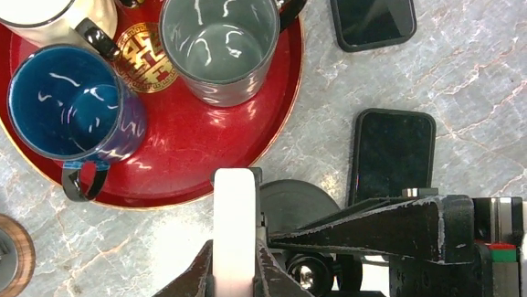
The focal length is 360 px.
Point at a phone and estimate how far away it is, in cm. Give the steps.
Location: (374, 13)
Edge pixels: (333, 18), (413, 5)
Apparent span = sqrt((413 - 333)^2 + (18 - 5)^2) = 81 px
Actual span ≈ 7.7 cm
Depth = focal length * actual span / apparent span = 360 * 7.7 / 81 = 34.2 cm
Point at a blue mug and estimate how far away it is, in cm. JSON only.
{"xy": [75, 113], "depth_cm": 34.2}
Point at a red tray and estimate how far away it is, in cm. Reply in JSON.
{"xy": [194, 139], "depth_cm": 35.4}
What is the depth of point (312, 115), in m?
0.35
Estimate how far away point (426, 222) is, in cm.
11.8
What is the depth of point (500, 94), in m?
0.35
